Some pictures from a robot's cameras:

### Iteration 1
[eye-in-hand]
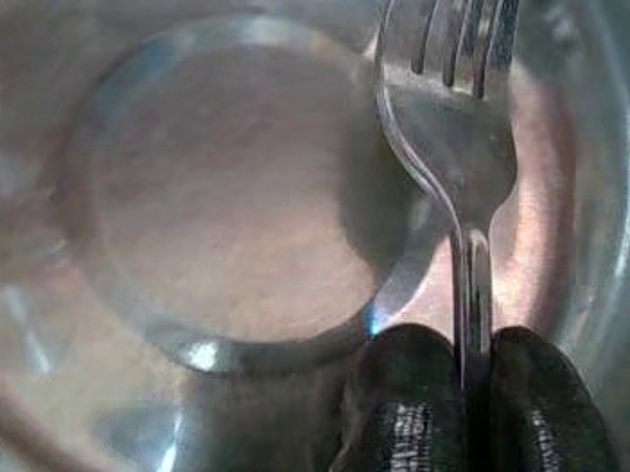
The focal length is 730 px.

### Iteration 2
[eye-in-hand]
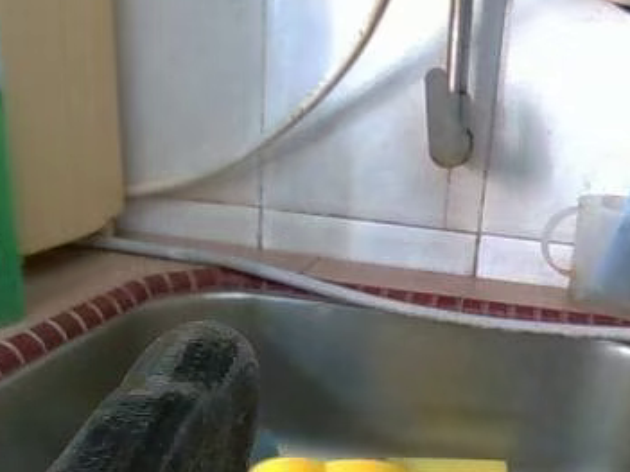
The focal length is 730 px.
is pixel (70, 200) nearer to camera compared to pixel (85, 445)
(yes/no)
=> No
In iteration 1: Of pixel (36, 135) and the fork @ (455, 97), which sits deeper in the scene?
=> pixel (36, 135)
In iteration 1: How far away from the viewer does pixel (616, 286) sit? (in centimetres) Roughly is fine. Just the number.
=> 13
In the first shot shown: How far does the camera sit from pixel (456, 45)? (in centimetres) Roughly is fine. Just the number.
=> 12
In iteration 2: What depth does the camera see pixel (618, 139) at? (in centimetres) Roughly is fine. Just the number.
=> 54
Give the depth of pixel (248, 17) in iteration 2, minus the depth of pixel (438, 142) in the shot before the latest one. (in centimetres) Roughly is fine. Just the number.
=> 49
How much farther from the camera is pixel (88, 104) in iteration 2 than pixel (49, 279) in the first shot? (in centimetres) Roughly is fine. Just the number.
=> 45
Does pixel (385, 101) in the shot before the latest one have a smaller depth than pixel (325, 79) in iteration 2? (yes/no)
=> Yes
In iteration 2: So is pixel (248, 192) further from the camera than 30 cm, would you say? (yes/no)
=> Yes
